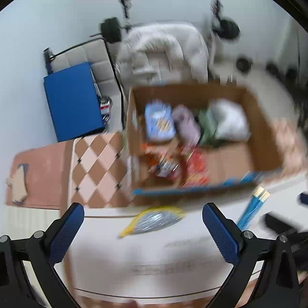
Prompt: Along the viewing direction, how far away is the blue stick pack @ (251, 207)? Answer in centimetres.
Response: 30 cm

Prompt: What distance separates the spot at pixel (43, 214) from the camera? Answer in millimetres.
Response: 319 mm

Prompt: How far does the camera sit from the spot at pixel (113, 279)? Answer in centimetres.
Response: 25 cm

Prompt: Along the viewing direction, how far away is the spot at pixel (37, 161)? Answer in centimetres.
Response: 40 cm

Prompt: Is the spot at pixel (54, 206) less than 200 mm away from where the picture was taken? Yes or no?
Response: no

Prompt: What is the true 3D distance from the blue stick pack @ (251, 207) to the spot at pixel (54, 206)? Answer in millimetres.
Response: 550 mm

